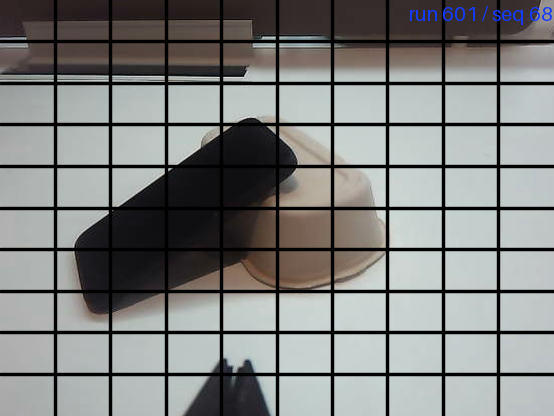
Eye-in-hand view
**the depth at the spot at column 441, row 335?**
~266 millimetres.

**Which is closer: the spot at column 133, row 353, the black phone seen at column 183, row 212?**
The spot at column 133, row 353.

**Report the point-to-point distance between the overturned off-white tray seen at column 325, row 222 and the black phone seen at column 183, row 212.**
~95 millimetres.

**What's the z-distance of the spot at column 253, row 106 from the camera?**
~556 millimetres.

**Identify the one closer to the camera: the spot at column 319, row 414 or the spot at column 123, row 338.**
The spot at column 319, row 414.

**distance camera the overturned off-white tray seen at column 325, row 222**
~295 millimetres.

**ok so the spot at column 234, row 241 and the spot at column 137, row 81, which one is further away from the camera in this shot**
The spot at column 137, row 81.

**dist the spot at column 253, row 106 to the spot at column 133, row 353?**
~361 millimetres.

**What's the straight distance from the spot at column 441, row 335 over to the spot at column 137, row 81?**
~539 millimetres.

